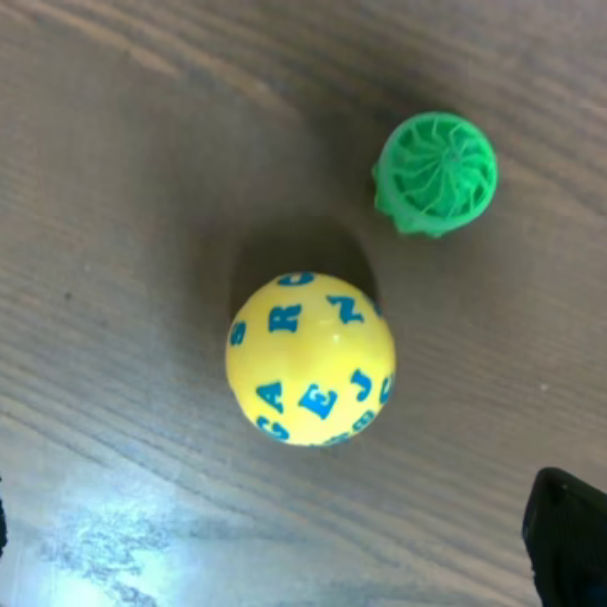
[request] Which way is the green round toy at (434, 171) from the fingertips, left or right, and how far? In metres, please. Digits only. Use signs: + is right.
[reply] 0.076
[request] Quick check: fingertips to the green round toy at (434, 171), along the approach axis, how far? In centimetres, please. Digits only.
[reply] 16.4
